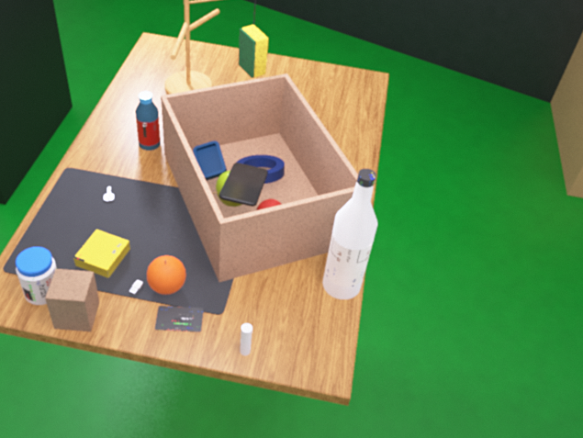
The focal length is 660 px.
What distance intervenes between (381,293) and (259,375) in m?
1.406

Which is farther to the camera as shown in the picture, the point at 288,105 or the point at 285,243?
the point at 288,105

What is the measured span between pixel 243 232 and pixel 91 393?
3.920ft

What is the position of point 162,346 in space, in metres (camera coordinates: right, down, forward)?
(-0.235, 0.231, 1.192)

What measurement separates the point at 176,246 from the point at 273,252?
0.207m

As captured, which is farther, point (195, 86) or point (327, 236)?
point (195, 86)

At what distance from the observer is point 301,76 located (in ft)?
5.961

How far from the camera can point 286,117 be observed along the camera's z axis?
1.557 metres

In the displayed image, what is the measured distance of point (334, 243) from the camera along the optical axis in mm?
1214

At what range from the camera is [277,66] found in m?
1.841

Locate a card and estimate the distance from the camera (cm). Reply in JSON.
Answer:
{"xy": [179, 319], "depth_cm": 123.2}

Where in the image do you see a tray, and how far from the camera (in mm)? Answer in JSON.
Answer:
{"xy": [210, 160], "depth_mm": 1461}

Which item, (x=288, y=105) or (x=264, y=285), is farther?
(x=288, y=105)

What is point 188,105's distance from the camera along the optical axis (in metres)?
1.456

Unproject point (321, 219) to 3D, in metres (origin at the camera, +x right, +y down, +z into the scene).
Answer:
(0.059, 0.000, 1.289)

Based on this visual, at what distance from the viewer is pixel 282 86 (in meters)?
1.528

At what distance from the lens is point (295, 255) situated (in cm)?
134.0

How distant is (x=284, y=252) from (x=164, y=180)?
35.7 centimetres

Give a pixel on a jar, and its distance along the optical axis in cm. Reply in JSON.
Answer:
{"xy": [35, 274], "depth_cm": 115.9}

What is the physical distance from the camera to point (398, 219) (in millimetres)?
2801

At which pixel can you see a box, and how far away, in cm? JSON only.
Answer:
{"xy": [102, 253], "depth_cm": 129.0}
